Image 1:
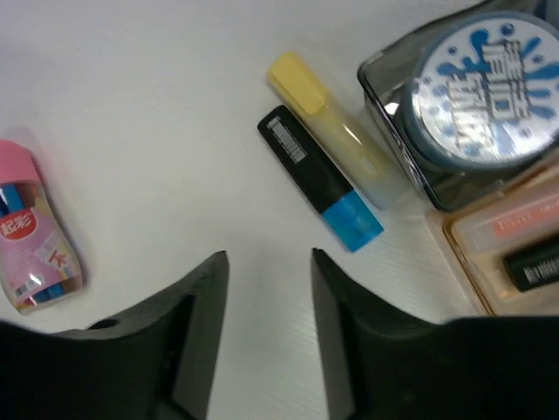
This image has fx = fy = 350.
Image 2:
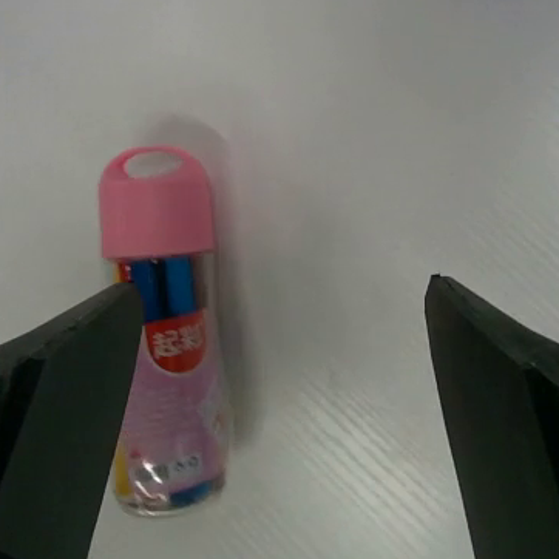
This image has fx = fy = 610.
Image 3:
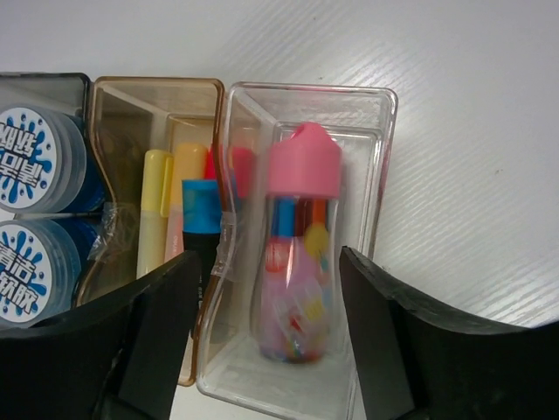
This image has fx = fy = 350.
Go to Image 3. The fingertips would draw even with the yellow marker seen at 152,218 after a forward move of 2.5 in.
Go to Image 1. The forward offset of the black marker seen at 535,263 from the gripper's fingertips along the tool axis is 0.8 in.
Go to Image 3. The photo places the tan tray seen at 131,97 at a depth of 8.2 in.
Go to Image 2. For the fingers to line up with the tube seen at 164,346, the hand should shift 1.7 in left.
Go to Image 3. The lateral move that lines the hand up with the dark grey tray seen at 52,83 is 4.9 in left.
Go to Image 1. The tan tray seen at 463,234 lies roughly 5.1 in from the fingertips.
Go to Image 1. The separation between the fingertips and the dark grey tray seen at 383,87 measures 3.6 in.
